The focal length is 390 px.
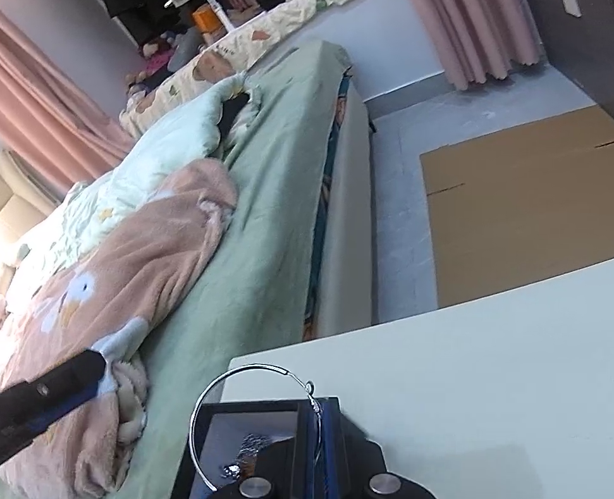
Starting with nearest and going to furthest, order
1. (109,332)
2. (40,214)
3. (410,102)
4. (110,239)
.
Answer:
(109,332)
(110,239)
(410,102)
(40,214)

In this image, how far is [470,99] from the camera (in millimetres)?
1405

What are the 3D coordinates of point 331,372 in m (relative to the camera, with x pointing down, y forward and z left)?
(0.095, 0.289, -0.019)

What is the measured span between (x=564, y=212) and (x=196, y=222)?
823 mm

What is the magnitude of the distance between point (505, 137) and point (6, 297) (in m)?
1.87

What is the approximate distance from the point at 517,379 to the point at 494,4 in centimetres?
150.8

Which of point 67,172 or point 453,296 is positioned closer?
point 453,296

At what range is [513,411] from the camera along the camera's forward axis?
7.57 inches

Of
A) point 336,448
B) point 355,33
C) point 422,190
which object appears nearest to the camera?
point 336,448

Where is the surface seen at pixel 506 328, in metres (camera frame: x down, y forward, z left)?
(0.049, 0.234, -0.134)

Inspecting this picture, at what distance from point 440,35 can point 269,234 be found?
118.7cm

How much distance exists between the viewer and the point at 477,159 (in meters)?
1.11

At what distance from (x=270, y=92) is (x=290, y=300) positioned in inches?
31.23

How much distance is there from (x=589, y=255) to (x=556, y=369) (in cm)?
67.6

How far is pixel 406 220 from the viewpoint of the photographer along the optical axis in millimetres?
1098

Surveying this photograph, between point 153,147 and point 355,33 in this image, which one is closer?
point 153,147

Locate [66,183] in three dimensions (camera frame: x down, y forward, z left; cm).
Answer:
(-45.7, 203.7, 145.9)

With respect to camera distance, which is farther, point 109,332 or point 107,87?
point 107,87

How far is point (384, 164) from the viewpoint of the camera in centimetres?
137.5

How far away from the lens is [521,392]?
197 millimetres

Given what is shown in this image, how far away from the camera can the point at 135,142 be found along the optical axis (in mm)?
1883

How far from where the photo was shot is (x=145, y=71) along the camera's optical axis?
2.10 m

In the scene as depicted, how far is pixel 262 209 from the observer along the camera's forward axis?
583 mm
